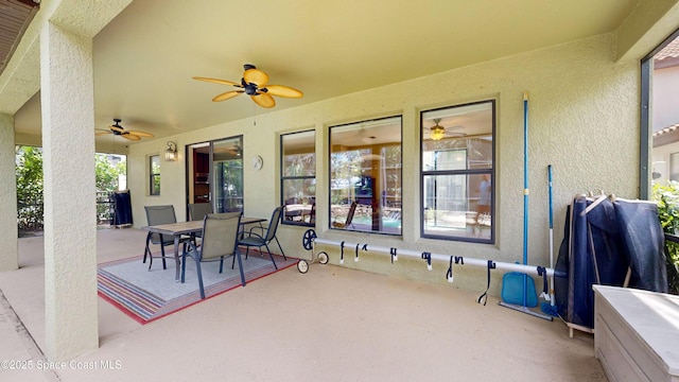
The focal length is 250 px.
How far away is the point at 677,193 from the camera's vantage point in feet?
6.45

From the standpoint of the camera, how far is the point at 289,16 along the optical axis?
207 centimetres

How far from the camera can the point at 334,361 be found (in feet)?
5.89

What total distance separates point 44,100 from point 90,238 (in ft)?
3.23

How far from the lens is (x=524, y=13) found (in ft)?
6.63

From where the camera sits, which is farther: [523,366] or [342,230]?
[342,230]

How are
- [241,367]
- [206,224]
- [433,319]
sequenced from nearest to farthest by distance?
[241,367]
[433,319]
[206,224]

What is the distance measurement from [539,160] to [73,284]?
413cm

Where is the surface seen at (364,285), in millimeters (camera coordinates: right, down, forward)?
(311, 1183, 3160)

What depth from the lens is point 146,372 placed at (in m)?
1.66

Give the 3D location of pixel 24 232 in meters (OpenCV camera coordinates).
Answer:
(-8.39, 1.12, 6.77)

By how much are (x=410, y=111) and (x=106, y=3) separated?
2.97m

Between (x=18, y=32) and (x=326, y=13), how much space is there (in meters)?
2.58

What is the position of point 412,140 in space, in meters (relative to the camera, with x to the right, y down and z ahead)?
(0.96, -0.67, 3.35)

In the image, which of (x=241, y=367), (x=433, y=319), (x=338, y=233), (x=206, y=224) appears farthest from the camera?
(x=338, y=233)

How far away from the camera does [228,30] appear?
224 cm

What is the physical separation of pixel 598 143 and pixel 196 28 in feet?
12.5

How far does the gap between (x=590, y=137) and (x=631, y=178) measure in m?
0.48

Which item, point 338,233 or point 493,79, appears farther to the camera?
point 338,233

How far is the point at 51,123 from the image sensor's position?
1669mm

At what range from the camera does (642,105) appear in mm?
2211

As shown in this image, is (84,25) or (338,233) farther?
(338,233)

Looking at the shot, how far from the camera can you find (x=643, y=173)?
2.20m
